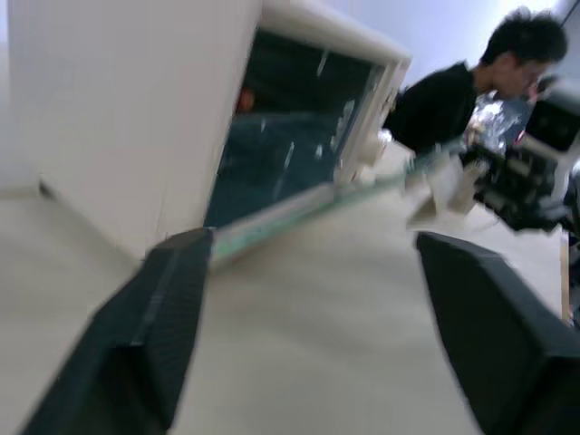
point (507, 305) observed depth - 65 millimetres
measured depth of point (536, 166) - 293 millimetres
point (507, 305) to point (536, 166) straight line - 288 millimetres
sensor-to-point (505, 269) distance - 72 millimetres
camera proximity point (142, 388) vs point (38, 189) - point (142, 388)
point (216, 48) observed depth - 161 millimetres
